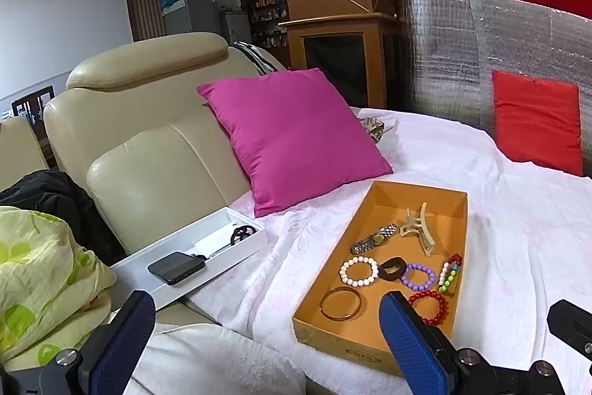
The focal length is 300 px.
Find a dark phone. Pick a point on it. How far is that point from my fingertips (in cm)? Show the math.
Where the fingertips would meet: pixel (263, 290), depth ≈ 13.1 cm
Dark phone: pixel (175, 267), depth ≈ 50.0 cm
Forward = object depth - fingertip depth = 50.0 - 13.1 = 36.9 cm
Right of the fingertips ≈ -15.1 cm
Down from the fingertips ≈ 6.1 cm
Distance = √(forward² + right² + down²) = √(36.9² + (-15.1)² + 6.1²) = 40.3 cm
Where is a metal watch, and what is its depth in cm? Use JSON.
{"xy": [374, 240], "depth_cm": 51.9}
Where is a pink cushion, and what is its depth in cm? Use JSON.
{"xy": [295, 134], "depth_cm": 67.3}
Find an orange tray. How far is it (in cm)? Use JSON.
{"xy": [384, 193], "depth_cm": 59.8}
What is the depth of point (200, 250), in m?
0.604
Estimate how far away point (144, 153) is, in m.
0.646
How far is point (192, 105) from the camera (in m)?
0.776
